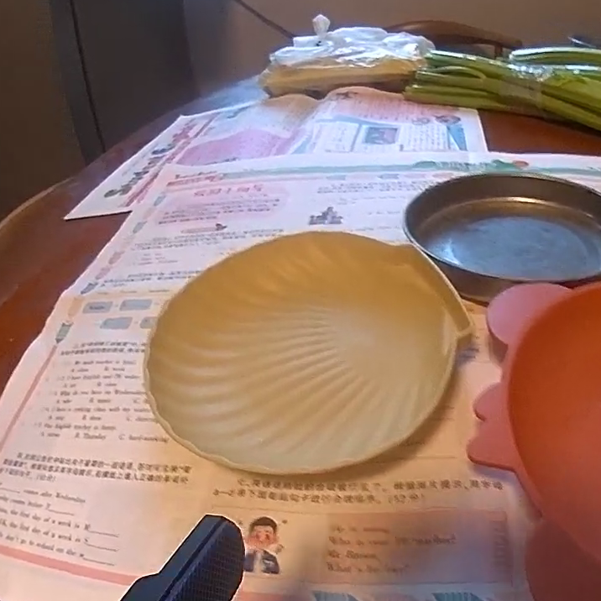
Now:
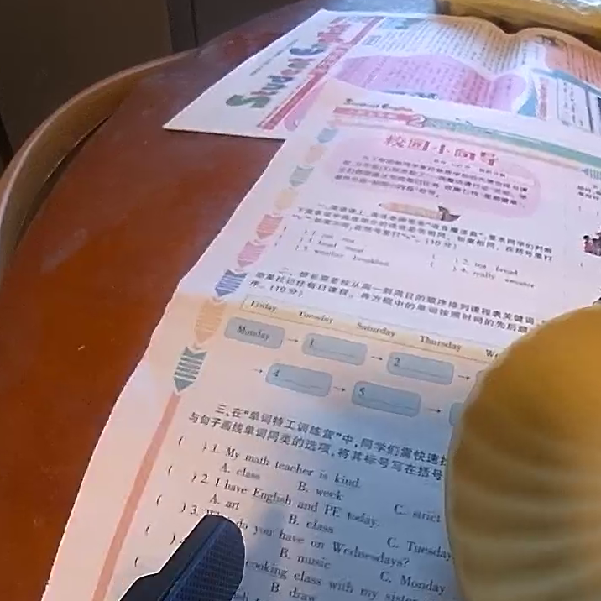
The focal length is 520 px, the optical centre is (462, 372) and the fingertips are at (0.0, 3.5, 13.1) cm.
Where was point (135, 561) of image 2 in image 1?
[21, 423]
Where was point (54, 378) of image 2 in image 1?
out of view
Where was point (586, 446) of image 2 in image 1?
[255, 317]
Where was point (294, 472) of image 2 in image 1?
[104, 363]
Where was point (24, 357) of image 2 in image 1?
out of view
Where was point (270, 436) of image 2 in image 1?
[97, 350]
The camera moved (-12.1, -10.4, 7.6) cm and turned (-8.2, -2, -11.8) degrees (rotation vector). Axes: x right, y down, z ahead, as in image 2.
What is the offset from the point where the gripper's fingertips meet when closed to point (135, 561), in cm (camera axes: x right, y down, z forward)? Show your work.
Match in image 1: (21, 423)
Lens distortion: too large to triangulate
Depth ≈ 12.5 cm
Right of the camera ≈ -9.7 cm
Down from the camera ≈ 5.6 cm
From the fingertips = (right, down, depth) − fingertips = (-9.7, 5.6, 12.5) − (0.0, 3.5, 13.1) = (-9.7, 2.1, -0.6) cm
Between the fingers? no
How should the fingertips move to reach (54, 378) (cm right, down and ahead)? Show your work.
Match in image 1: out of view, so can't triangulate
Depth ≈ 15.4 cm
Right of the camera ≈ -15.6 cm
Down from the camera ≈ 0.2 cm
From the fingertips = (right, down, depth) − fingertips = (-15.6, 0.2, 15.4) − (0.0, 3.5, 13.1) = (-15.6, -3.3, 2.3) cm
Between the fingers? no
